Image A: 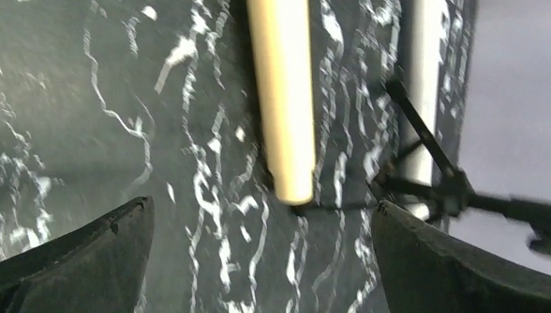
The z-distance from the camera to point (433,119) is 41 cm.
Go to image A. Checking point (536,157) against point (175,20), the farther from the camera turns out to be point (536,157).
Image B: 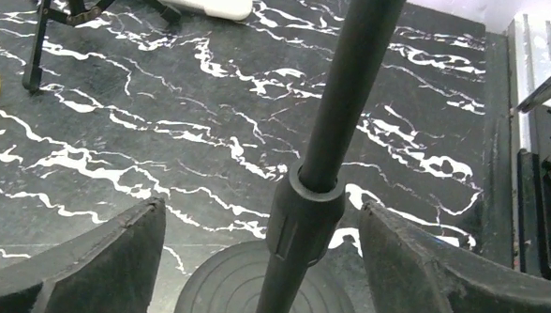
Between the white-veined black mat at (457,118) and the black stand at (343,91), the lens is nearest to the black stand.
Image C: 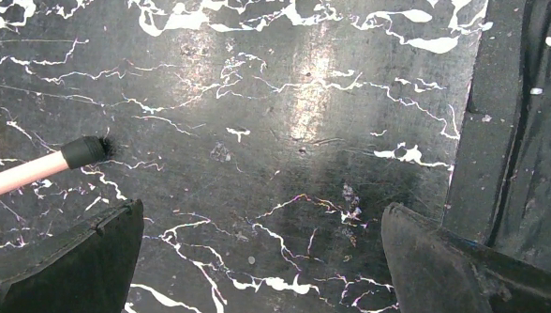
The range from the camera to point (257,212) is 26 cm.
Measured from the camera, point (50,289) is 8 cm away.
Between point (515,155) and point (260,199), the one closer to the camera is point (515,155).
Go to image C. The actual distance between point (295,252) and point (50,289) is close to 19 cm.
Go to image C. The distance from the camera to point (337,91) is 25 cm.
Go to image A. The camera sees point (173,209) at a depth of 23 cm.
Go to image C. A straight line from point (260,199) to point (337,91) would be 8 cm long.
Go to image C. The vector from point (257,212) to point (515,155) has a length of 15 cm.
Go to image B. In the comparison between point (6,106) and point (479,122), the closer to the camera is point (6,106).
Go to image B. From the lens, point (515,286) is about 7 cm away.
